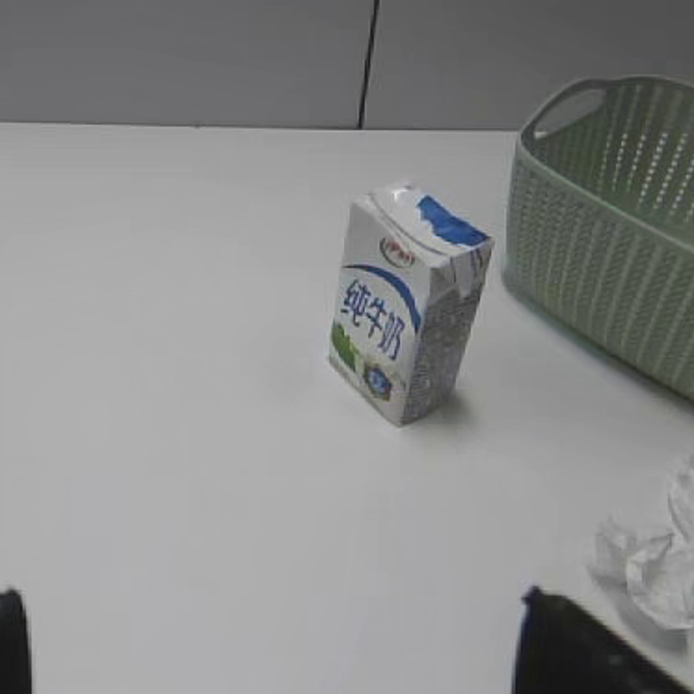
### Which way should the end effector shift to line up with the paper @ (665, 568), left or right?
right

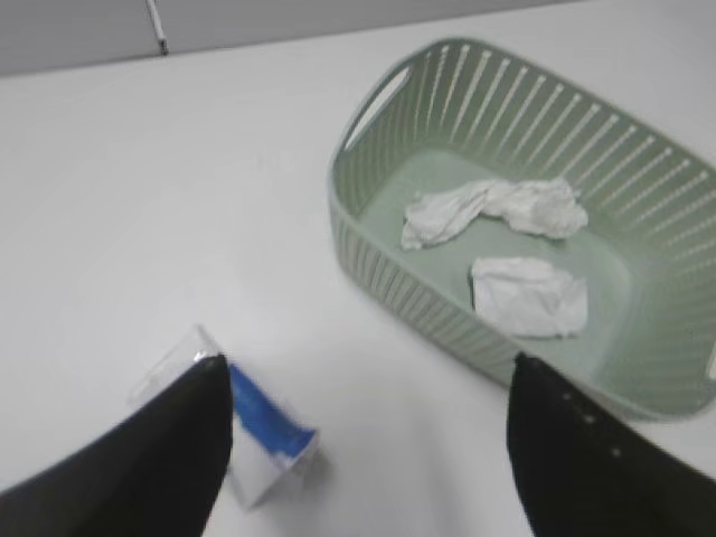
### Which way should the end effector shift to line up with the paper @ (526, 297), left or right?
right

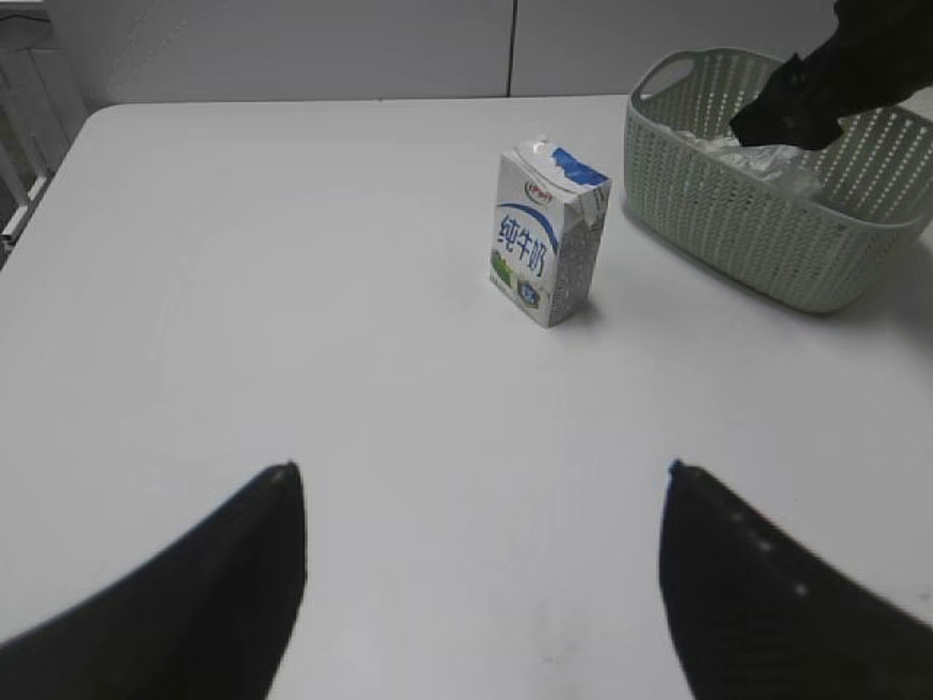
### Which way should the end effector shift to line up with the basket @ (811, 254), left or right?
right

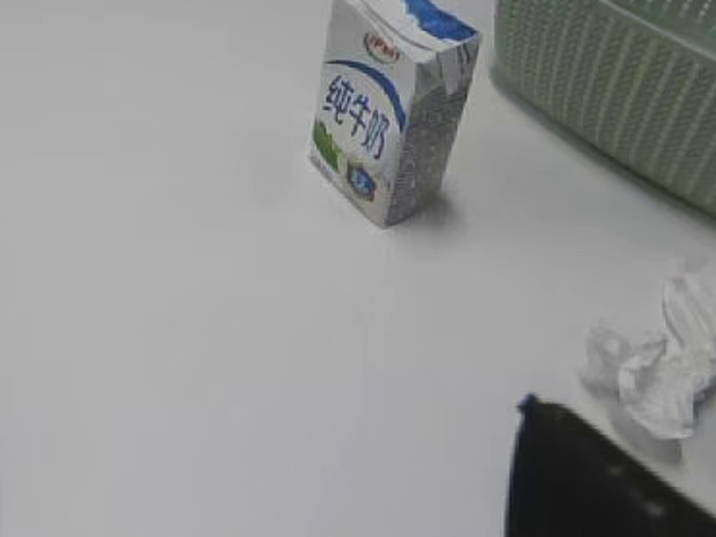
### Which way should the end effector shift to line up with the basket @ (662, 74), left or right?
right

